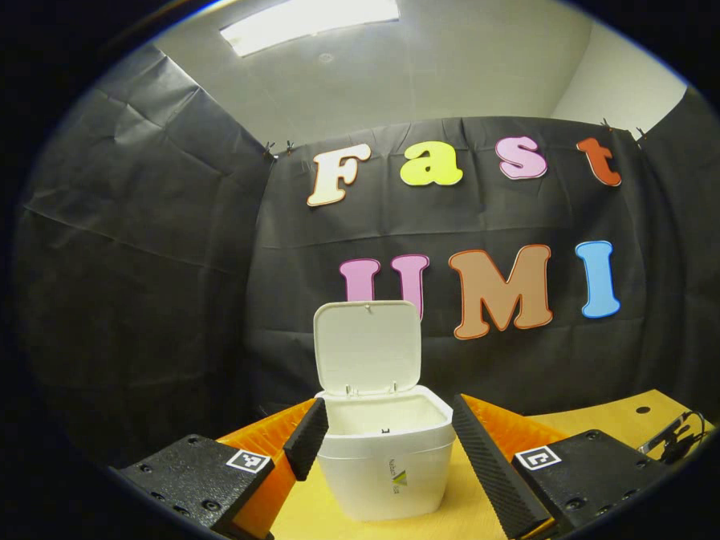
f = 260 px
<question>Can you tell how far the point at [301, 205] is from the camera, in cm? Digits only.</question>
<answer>100.5</answer>
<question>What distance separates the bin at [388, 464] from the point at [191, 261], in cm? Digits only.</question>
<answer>76.6</answer>
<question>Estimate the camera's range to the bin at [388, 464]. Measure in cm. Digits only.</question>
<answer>24.2</answer>
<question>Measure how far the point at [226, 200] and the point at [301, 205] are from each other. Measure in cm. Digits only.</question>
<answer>31.3</answer>
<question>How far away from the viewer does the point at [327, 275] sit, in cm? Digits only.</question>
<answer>89.8</answer>
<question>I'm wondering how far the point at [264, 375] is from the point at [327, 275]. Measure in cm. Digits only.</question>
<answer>51.8</answer>
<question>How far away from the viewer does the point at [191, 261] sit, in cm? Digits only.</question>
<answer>66.1</answer>
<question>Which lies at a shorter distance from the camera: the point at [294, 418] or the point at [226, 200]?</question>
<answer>point at [294, 418]</answer>
